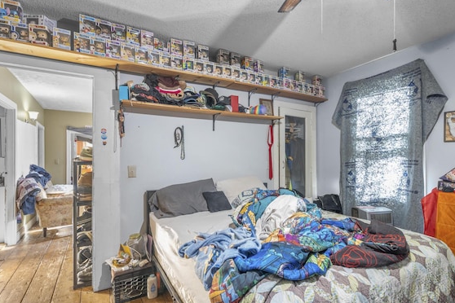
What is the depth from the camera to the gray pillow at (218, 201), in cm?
256.1
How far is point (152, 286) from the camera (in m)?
2.152
